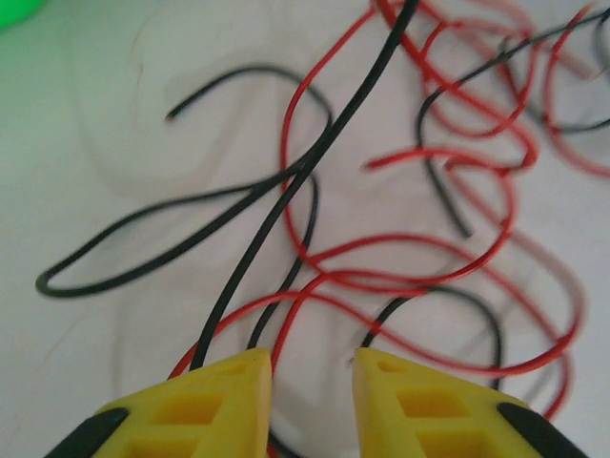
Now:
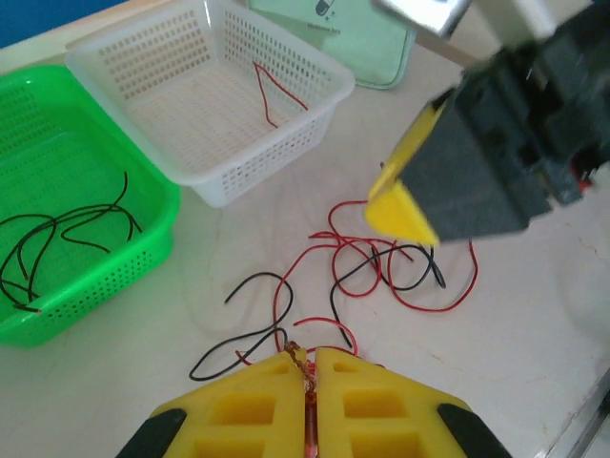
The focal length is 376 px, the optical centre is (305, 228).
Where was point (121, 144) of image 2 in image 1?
out of view
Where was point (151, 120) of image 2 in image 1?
out of view
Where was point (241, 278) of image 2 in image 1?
[210, 72]
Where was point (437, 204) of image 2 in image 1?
out of view
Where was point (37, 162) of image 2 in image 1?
out of view
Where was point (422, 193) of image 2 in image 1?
out of view
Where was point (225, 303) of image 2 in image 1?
[168, 121]
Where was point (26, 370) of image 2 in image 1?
out of view
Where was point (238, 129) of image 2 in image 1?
out of view
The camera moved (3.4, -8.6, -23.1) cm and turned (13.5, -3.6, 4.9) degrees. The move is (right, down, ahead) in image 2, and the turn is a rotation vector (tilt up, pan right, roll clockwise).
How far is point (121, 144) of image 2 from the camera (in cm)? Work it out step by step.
Same point in image 1: out of view, so can't triangulate
Depth by eye ≈ 45.4 cm
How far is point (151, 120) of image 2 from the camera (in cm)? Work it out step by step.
Same point in image 1: out of view, so can't triangulate
Depth by eye ≈ 58.2 cm
